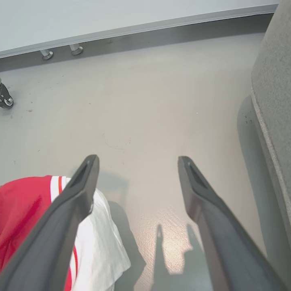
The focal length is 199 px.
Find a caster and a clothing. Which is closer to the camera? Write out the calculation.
Caster: at (1, 97), depth ≈ 52.1 cm
Clothing: at (5, 218), depth ≈ 22.8 cm
Depths: 22.8 < 52.1
Closer: clothing
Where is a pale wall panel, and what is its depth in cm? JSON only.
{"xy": [74, 20], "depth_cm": 48.2}
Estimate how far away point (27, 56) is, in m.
0.67
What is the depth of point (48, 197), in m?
0.21
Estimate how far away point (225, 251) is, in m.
0.06
